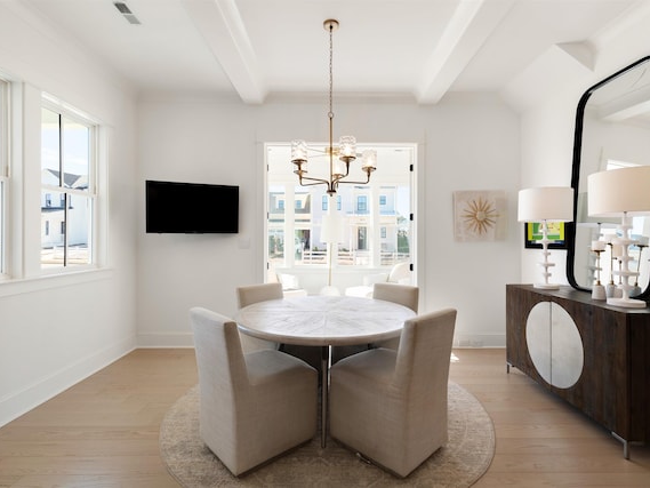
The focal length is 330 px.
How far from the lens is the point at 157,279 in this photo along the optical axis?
12.4ft

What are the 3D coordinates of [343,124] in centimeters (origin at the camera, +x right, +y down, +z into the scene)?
(21, -134, 368)

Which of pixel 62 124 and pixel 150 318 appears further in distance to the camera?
pixel 150 318

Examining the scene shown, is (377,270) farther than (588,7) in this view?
Yes

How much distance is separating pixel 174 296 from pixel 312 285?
2.65 metres

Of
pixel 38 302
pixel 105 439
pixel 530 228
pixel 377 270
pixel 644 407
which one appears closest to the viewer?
pixel 644 407

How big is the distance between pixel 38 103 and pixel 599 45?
14.2 feet

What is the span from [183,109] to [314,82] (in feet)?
4.94

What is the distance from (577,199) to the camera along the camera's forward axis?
2.73 metres

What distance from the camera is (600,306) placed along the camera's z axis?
1.93 metres

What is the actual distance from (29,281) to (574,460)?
12.0 feet

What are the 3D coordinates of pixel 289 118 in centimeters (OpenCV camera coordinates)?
(-39, -141, 373)

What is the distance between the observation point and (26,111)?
8.00 ft

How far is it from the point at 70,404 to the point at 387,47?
3727 millimetres

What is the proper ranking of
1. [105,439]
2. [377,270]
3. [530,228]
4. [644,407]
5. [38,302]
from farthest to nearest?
[377,270] > [530,228] > [38,302] > [105,439] > [644,407]

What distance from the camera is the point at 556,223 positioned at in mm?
3073

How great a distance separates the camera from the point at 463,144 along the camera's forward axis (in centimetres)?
367

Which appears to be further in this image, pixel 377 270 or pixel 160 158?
pixel 377 270

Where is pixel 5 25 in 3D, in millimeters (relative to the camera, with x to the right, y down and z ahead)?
(-2069, -1417, 2251)

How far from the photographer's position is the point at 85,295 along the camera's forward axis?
3016 millimetres

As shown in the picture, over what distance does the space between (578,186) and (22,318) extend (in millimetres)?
4395

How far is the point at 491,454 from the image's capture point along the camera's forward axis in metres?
1.83

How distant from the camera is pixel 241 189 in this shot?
3748 mm
